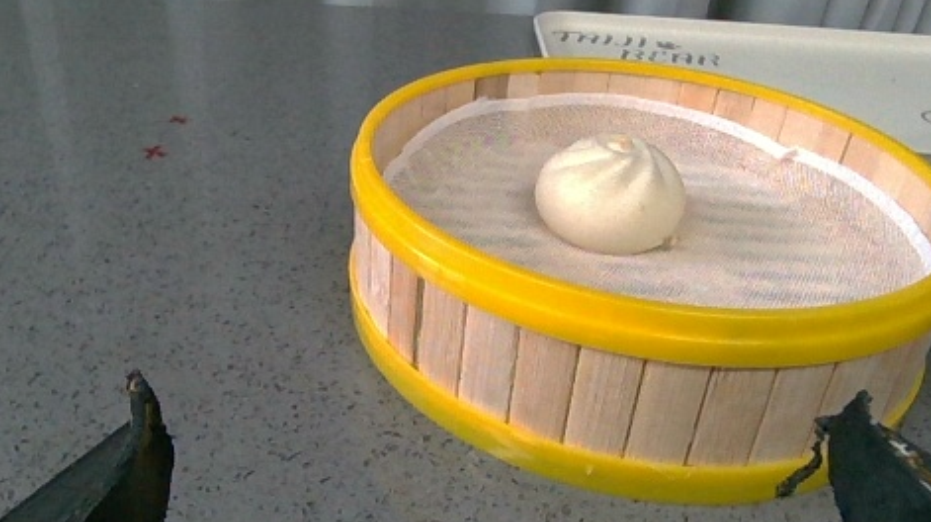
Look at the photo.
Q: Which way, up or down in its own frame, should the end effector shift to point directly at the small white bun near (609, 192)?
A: It's down in the gripper's frame.
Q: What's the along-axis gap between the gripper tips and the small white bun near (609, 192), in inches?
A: 7.4 inches more.
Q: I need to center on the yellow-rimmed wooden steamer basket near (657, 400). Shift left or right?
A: Easy: right.
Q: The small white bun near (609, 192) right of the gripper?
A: yes
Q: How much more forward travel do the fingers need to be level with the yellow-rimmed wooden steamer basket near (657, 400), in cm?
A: Estimated 9.1 centimetres.
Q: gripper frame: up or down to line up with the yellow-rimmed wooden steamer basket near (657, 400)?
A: Move down.
